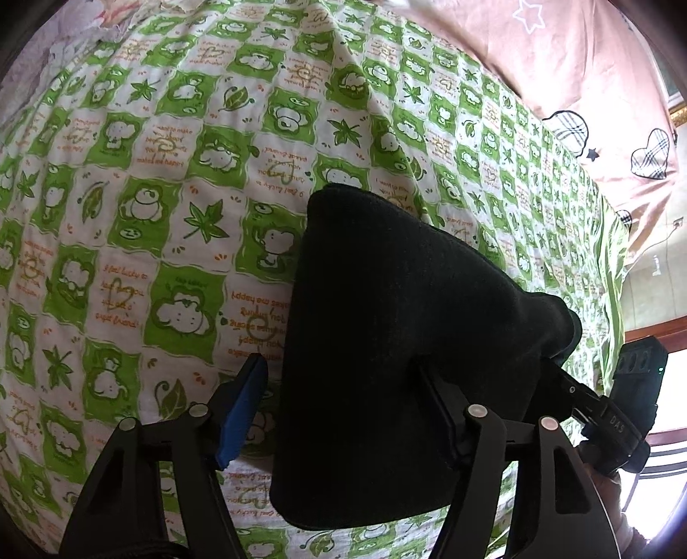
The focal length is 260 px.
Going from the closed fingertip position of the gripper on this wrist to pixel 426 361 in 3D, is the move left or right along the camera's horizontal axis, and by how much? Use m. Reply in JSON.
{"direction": "right", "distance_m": 0.036}

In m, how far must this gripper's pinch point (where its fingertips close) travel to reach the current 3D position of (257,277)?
0.059

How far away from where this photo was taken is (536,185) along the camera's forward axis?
0.966 ft

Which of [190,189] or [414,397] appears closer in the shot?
[414,397]

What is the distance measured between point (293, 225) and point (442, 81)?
0.251 metres

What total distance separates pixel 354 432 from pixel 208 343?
81 mm

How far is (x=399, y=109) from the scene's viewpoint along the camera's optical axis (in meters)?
0.197

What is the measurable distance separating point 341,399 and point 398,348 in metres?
0.029

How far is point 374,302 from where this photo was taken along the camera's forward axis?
0.098 metres

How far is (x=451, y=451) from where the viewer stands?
61mm

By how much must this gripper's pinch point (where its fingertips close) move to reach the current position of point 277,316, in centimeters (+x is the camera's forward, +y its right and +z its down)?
(0.6, -3.1, -2.0)

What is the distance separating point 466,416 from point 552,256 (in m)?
0.360

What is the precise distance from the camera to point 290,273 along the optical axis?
0.143 m

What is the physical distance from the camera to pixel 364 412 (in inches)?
3.68

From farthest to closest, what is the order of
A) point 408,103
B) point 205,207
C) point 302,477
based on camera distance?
point 408,103, point 205,207, point 302,477

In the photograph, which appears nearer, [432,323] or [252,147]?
[432,323]

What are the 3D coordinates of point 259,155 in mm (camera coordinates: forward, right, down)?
(145, -48, -83)

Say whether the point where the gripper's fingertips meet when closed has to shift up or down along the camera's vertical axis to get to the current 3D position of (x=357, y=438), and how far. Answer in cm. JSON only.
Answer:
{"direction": "down", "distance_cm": 2.4}

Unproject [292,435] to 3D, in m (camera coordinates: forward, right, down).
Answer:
(0.093, -0.018, 0.058)

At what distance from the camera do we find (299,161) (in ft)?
0.509

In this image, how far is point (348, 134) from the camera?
0.558 feet

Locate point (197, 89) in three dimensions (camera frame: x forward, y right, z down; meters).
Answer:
(0.126, -0.098, -0.140)

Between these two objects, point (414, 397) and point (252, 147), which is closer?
point (414, 397)

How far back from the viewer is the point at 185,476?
0.046 meters

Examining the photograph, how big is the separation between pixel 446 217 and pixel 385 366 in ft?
0.494

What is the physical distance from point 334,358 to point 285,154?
12.9cm

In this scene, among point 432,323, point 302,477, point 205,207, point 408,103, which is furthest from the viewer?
point 408,103
